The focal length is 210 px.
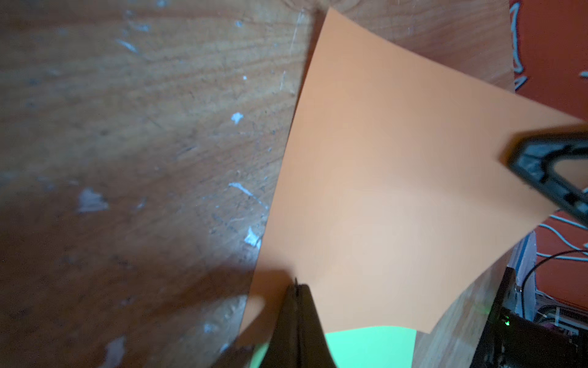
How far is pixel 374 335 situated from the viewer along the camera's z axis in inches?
4.99

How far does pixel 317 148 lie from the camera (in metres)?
0.099

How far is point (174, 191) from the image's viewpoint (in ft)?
0.228

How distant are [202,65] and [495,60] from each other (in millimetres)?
382

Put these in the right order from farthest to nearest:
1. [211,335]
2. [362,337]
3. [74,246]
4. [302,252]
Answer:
[362,337] > [302,252] > [211,335] > [74,246]

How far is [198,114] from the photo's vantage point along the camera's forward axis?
0.073m

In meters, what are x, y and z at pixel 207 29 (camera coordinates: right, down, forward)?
(-0.032, -0.051, 0.074)

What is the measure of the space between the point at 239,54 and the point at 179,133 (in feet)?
0.124

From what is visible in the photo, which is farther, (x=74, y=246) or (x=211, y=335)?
(x=211, y=335)

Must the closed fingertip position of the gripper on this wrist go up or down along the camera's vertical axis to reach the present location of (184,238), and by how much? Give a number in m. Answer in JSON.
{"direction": "up", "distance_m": 0.031}

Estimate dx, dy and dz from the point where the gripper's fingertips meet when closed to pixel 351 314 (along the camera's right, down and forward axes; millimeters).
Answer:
(31, 21, 20)

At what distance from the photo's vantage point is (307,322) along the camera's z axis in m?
0.071

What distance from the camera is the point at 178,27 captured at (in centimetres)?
6.9

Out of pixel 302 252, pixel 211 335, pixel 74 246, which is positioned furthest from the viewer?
pixel 302 252

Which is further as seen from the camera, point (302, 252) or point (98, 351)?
point (302, 252)

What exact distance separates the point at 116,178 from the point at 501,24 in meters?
0.468

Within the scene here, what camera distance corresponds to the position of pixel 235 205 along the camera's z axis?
8.1cm

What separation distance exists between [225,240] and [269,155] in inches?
1.46

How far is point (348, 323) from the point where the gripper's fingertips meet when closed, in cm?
4.4

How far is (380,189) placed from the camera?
0.352 ft

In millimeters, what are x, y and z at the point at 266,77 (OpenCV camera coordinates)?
(-13, -41, 88)

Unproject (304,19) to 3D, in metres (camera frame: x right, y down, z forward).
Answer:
(0.004, -0.071, 0.098)

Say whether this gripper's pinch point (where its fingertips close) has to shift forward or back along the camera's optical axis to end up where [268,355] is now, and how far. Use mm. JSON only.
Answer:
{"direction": "back", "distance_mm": 35}

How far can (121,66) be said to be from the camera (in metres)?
0.061

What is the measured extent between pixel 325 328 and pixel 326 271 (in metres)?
0.030

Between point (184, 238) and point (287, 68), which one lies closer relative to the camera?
point (184, 238)
